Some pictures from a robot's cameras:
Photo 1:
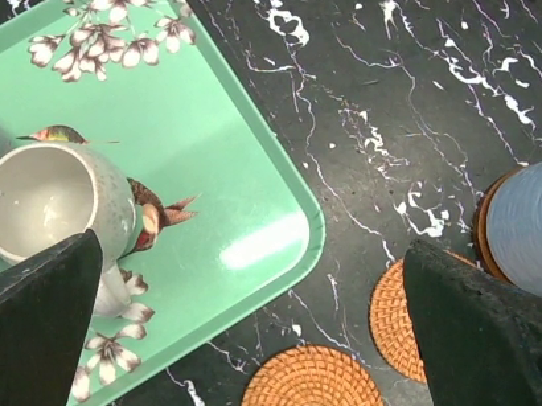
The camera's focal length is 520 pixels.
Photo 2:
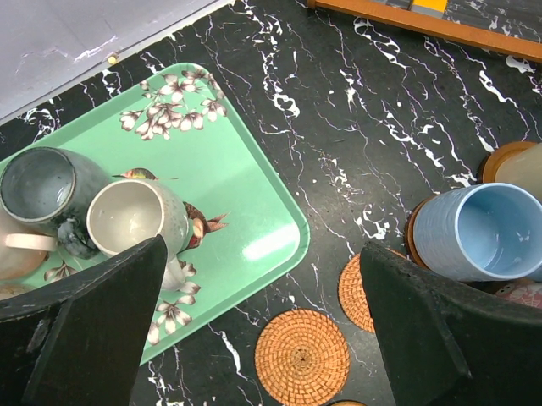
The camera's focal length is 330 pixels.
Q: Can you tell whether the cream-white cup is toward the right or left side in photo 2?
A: Left
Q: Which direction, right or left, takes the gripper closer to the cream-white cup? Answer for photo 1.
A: Left
